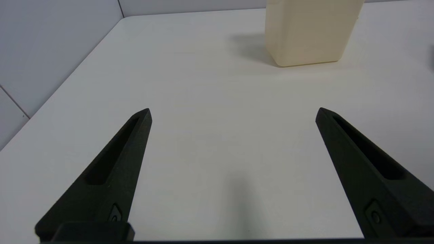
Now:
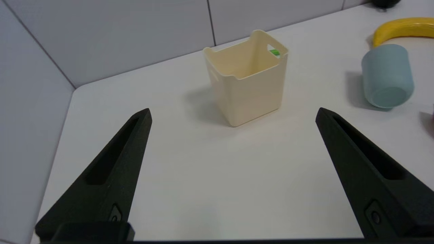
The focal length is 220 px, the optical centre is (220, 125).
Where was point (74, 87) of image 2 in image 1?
[123, 16]
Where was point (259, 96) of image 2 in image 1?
[322, 29]
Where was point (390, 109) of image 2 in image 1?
out of view
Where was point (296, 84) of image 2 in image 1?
[363, 46]
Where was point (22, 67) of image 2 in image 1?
out of view
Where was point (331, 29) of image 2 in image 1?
[416, 10]
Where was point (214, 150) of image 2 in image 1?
[253, 82]
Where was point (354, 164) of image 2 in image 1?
on the gripper
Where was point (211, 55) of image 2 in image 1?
out of view
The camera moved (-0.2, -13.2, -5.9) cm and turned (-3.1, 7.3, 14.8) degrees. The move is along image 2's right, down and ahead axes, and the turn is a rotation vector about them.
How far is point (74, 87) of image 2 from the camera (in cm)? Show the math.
In image 1: (123, 16)
Lens distortion: small
With the camera's turn undone = (123, 16) rotated by (3.1, -7.3, -14.8) degrees = (55, 27)
Parallax in y = 27 - 87 = -60 px
Pixels from centre = 27 - 125 = -98 px
Depth = (focal length * move down - pixels from centre * move ahead) / parallax = (220 * (-13.2) - (-98) * (-5.9)) / (-60) = (-2904 - 578.2) / (-60) = -3482.2 / (-60) = 58.0 cm
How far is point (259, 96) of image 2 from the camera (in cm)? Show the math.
In image 1: (322, 29)
Lens distortion: small
With the camera's turn undone = (322, 29) rotated by (3.1, -7.3, -14.8) degrees = (264, 0)
Parallax in y = 0 - 96 = -96 px
Pixels from centre = 0 - 125 = -125 px
Depth = (focal length * move down - pixels from centre * move ahead) / parallax = (220 * (-13.2) - (-125) * (-5.9)) / (-96) = (-2904 - 737.5) / (-96) = -3641.5 / (-96) = 37.9 cm
